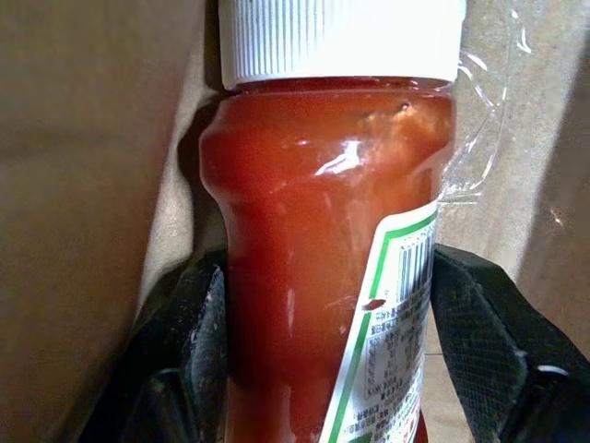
Using depth, how far is pixel <252, 171> from pixel <453, 202> (inches)? A rough figure will do. Around 3 in
How far away does pixel <301, 281> sit from the point where this was shot (inches)? A rough figure will do. Around 3 in
Pixel <296, 122> from pixel <301, 281>, distance (inches)? A rough figure will do. Around 1 in
What's nearer the camera in this picture, pixel <296, 122> or pixel <453, 202>? Pixel <296, 122>
Need depth of pixel <486, 413> from the camera. In inches, please. A rough figure will do. Around 3 in
More than 6.6 in between the camera and pixel <534, 267>? Return a boolean. False
What's the range from the camera to pixel <252, 171> (inches)? A rough figure will do. Around 3 in
